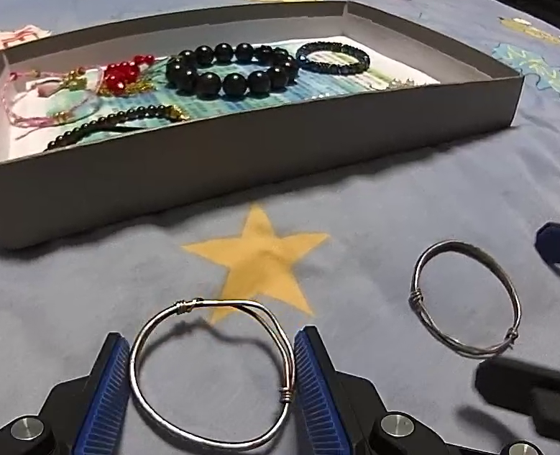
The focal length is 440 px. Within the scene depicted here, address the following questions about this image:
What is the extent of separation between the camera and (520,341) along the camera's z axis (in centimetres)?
15.2

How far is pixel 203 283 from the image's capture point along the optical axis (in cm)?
14.6

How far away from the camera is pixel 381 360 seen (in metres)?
0.139

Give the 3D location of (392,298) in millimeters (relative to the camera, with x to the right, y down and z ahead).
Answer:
(41, 25, 156)

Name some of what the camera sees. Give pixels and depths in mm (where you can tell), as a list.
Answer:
- black bead bracelet (233,71)
- silver wire bangle (185,432)
- grey shallow box (249,161): 170 mm

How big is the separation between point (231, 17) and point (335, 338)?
0.899 ft

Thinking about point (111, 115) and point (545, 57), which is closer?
point (111, 115)

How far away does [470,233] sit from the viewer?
0.182m

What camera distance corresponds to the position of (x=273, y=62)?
0.296 m

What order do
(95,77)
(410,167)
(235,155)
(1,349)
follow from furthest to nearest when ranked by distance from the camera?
(95,77) → (410,167) → (235,155) → (1,349)

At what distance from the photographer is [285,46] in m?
0.342

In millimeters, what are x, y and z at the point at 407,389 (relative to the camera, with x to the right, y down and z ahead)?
(43, 52, 134)

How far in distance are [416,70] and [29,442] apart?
33.4 centimetres

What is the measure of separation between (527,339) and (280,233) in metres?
0.109

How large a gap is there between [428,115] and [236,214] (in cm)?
11.0

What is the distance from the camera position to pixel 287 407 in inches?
4.77

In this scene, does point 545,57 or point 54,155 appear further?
point 545,57

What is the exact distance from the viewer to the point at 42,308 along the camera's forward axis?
0.126 m
